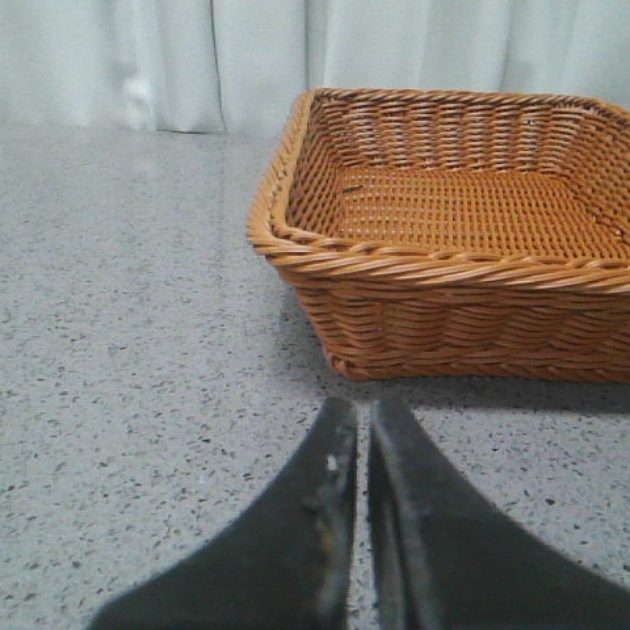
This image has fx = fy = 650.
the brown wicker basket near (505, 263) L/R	right
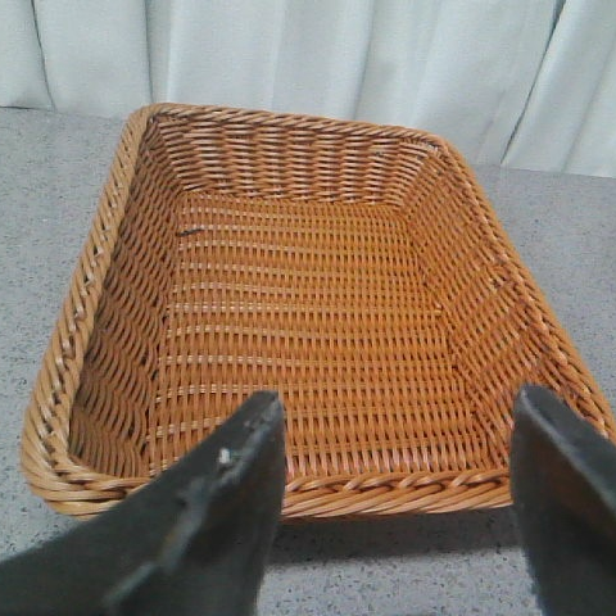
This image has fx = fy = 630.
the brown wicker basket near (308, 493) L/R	left
